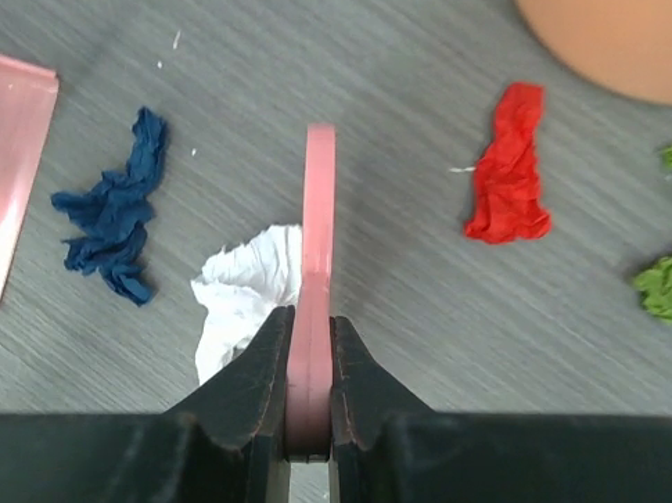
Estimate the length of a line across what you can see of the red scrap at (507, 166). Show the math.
True span: about 8.4 cm
Endpoints: (507, 89), (507, 241)
Apparent span = 241 - 89 = 152 px
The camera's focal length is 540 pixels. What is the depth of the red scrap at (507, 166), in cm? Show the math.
Distance from the camera = focal length * true span / apparent span = 540 * 8.4 / 152 = 29.8 cm
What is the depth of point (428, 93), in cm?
30.9
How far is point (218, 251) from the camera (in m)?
0.310
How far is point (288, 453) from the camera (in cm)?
10.1
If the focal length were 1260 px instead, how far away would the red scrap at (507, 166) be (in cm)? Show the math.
Distance from the camera = focal length * true span / apparent span = 1260 * 8.4 / 152 = 69.6 cm
